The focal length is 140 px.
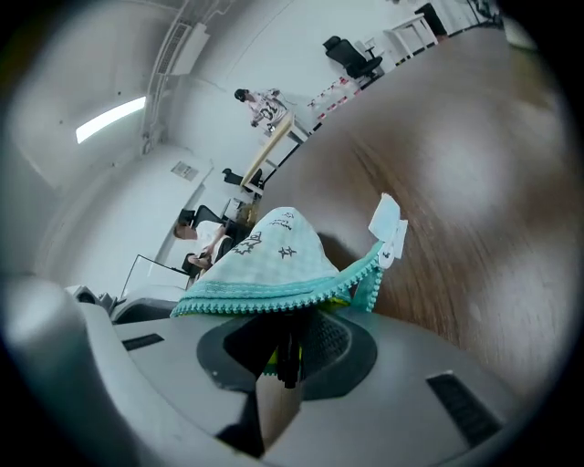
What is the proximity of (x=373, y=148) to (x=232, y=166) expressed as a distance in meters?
3.981

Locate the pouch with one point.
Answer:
(274,255)

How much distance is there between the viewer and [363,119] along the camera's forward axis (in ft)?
0.853

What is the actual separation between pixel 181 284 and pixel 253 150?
3.206m

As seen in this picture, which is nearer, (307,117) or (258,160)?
(258,160)

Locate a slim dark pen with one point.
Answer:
(285, 357)

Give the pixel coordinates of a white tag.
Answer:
(391, 227)

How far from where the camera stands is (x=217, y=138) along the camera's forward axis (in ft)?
8.969

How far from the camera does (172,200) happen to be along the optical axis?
227.1 centimetres

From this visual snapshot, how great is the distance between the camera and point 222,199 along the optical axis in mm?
3192

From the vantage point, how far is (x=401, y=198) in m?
0.141

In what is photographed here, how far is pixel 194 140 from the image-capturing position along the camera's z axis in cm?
269.0

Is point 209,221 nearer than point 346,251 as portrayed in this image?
No

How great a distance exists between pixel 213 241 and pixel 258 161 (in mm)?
1033

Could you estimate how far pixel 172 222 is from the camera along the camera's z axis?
2.146 meters

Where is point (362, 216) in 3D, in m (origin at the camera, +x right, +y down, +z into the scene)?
(0.098, -0.019, 0.177)

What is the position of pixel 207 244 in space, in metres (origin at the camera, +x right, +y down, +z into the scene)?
(-0.952, 0.160, 1.419)

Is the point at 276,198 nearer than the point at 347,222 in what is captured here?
No

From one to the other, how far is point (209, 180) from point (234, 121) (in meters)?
1.554

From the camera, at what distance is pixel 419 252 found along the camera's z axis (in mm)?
107
